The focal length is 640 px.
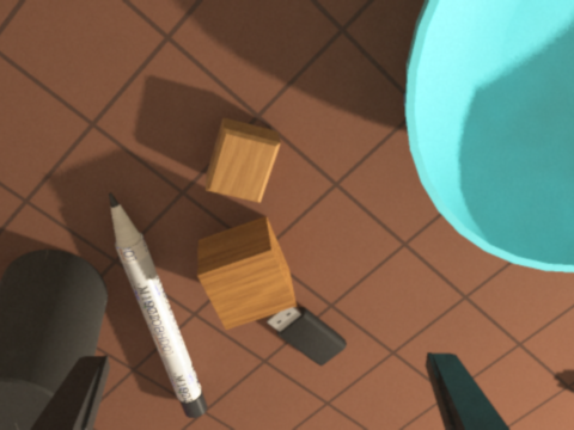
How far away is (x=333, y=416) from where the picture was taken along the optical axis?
0.346m

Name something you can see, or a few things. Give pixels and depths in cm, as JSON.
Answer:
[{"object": "cylinder", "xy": [26, 342], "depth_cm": 22.3}, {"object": "marker", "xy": [157, 312], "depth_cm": 28.4}, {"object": "block", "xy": [245, 274], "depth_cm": 26.0}, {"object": "plug", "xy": [307, 333], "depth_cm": 30.5}, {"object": "bowl", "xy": [531, 127], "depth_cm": 26.6}]

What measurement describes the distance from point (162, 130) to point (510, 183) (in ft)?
0.471

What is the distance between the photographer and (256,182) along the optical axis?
0.254 metres

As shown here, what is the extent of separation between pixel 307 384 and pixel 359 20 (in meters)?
0.186

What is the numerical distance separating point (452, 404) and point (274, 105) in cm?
15.3

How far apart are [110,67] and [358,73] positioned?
9.5 centimetres

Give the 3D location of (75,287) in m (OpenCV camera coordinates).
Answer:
(-0.088, 0.030, 0.261)

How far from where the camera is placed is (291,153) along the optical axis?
10.43 inches

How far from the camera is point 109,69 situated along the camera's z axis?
23.9 centimetres

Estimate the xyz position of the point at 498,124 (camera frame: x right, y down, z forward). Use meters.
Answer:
(0.086, -0.037, 0.263)

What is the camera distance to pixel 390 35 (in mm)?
245

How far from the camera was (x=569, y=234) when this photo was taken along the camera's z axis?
0.866 ft

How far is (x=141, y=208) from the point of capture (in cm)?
27.0

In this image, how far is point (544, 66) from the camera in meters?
0.253

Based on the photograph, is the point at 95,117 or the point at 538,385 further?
the point at 538,385
